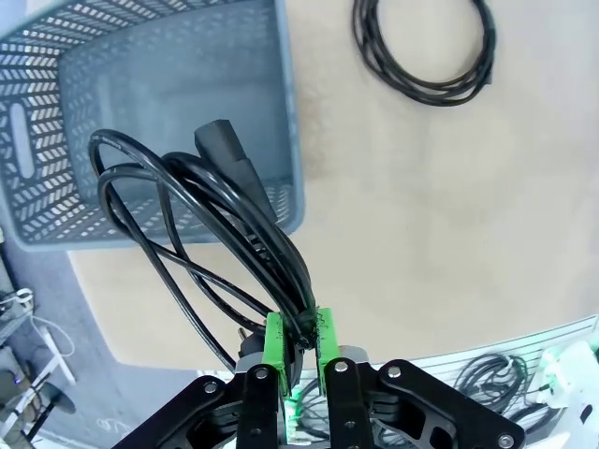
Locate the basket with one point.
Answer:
[281,112]

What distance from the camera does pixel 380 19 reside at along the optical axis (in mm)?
295

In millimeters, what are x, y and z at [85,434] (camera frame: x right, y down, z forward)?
(-1921, 1854, 2202)

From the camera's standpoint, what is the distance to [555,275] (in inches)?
15.70

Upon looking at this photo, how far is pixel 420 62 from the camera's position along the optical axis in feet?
1.02

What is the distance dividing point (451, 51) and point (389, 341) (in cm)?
37.9

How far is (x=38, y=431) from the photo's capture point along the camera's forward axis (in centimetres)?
214.0

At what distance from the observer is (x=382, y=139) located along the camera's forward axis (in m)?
0.34

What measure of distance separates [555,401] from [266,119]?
0.94 m

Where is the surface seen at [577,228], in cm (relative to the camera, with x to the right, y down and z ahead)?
(40.3, 0.0, 37.0)

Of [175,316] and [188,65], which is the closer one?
[188,65]

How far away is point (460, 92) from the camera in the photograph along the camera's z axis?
30.5cm

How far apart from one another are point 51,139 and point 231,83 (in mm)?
228

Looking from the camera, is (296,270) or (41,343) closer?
(296,270)

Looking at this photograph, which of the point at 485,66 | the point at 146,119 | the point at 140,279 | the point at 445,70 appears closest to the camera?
the point at 485,66

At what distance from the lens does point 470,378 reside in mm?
661

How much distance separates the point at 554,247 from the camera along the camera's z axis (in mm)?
383

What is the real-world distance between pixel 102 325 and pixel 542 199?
0.67m
